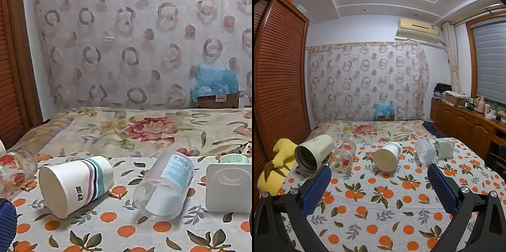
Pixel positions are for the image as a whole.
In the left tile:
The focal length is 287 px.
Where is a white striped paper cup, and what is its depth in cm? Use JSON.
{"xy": [74, 183], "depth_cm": 33.6}
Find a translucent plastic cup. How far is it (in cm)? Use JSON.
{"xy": [164, 185], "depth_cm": 31.2}
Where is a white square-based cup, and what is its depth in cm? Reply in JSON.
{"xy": [230, 187], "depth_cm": 31.3}
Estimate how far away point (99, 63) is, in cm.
231.7
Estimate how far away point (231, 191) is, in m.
0.313
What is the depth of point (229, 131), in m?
1.223
